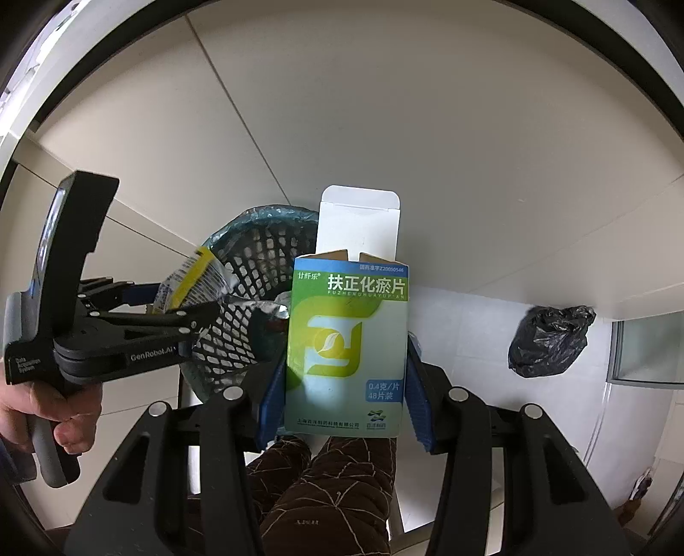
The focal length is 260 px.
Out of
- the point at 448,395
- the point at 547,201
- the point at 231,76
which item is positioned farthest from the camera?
the point at 547,201

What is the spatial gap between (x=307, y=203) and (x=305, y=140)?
0.131 metres

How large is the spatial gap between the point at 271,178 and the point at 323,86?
0.156 meters

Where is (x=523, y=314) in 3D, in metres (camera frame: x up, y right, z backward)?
(-0.115, 0.604, -0.759)

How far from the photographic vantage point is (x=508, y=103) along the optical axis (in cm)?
11.2

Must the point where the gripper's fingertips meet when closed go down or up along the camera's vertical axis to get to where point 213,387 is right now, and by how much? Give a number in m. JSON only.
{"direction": "down", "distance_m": 0.098}

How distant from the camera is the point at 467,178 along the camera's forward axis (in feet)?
0.677

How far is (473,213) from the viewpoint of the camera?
0.875 feet

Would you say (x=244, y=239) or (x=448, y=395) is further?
(x=244, y=239)

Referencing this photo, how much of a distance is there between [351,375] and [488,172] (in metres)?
0.197

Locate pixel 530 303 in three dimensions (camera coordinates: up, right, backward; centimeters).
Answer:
(-6.9, 56.7, -67.8)

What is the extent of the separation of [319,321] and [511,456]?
0.086 metres

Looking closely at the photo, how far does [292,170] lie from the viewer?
0.832 ft

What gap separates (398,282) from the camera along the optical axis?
10.8 centimetres

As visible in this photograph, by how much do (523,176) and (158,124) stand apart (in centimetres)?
34.0

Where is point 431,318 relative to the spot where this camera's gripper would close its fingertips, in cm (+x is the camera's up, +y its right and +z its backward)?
(-7.9, 26.1, -66.1)

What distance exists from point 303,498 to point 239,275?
1.190 feet

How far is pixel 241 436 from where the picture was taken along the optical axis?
62mm

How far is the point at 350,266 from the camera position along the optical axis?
0.109 meters

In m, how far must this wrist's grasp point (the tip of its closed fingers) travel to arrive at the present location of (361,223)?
0.074

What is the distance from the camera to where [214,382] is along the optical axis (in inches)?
11.51

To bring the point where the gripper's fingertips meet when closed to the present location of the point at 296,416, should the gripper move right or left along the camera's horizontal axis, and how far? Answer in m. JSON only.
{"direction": "left", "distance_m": 0.021}

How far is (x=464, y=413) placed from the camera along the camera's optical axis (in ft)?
0.214

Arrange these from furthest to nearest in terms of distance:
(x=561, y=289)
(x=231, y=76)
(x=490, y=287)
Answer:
1. (x=490, y=287)
2. (x=561, y=289)
3. (x=231, y=76)

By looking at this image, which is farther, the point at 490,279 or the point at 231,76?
the point at 490,279

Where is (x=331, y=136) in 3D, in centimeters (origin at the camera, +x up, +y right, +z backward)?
(11.7, -1.3, -19.1)

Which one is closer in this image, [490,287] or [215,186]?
[215,186]
